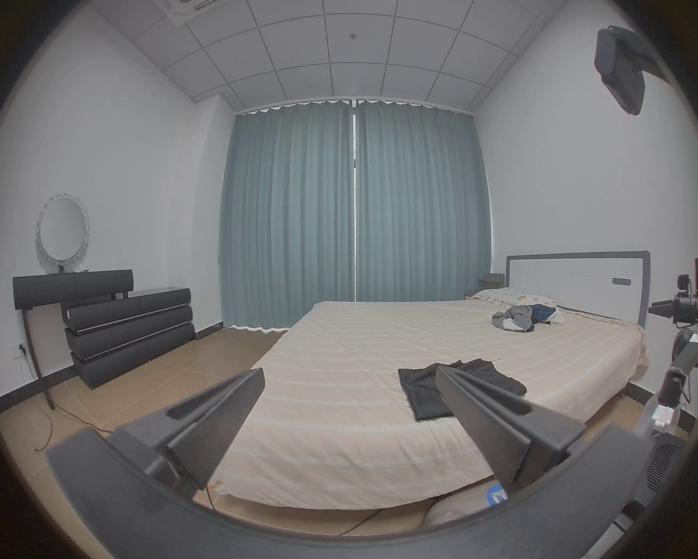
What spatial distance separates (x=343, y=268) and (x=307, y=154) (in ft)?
4.62

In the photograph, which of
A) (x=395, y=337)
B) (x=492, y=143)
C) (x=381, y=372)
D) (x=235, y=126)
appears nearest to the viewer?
(x=381, y=372)

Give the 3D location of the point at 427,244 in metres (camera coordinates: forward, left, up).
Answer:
(1.989, -0.876, 0.399)

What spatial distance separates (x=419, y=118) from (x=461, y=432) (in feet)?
9.69

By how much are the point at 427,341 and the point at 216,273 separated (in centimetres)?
229.4

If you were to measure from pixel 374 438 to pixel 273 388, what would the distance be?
11.00 inches

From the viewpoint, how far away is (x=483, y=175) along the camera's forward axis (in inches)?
74.63

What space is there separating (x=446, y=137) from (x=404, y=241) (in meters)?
1.55

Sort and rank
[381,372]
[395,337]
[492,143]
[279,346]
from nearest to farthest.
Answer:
1. [381,372]
2. [279,346]
3. [395,337]
4. [492,143]

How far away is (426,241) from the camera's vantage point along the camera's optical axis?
1.99 meters

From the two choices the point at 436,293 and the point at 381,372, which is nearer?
the point at 381,372

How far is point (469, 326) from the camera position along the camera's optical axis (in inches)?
36.01

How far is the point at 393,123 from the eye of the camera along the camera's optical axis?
6.189 ft

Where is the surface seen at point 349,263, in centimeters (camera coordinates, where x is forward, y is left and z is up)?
(200.6, -0.8, 17.6)

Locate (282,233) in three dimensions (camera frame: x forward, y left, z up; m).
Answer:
(1.988, 0.730, 0.516)

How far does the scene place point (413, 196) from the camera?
1.95 m

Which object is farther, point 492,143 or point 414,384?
point 492,143

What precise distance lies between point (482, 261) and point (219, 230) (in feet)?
10.63

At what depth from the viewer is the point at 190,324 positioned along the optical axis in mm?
1560

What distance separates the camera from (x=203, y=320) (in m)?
1.73

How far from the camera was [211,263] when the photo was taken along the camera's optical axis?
187.5 centimetres

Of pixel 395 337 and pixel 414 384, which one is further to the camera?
pixel 395 337

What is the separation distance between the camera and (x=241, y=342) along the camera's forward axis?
170.4 centimetres
